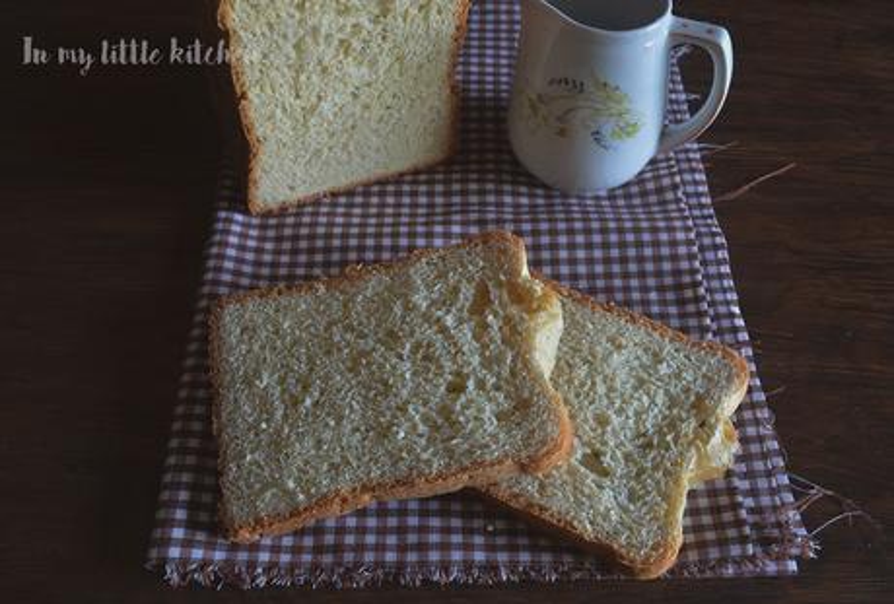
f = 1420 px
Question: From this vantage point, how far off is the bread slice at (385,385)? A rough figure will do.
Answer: 55 cm

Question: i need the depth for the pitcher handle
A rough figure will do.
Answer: 61 cm

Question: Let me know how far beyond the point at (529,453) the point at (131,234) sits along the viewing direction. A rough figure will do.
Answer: 10 cm

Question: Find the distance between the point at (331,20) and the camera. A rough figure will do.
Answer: 59 cm

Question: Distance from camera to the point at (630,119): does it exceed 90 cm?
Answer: no

